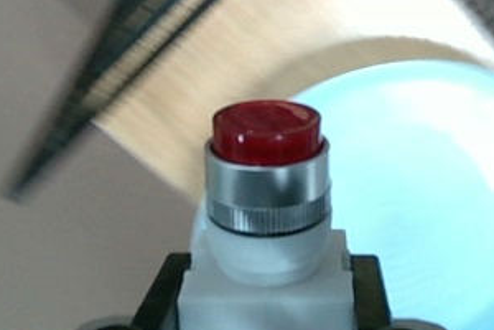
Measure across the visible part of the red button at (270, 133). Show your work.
True span ≈ 2.2 cm
Edge pixels: (214, 133), (320, 133)
Span in the image = 320 - 214 = 106 px
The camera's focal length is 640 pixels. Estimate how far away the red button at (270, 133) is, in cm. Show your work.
Depth = focal length * true span / span in the image = 640 * 2.2 / 106 = 13.3 cm
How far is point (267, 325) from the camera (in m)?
0.132
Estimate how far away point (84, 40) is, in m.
0.423
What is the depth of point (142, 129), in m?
0.279
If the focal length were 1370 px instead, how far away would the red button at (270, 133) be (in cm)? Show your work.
Depth = focal length * true span / span in the image = 1370 * 2.2 / 106 = 28.4 cm
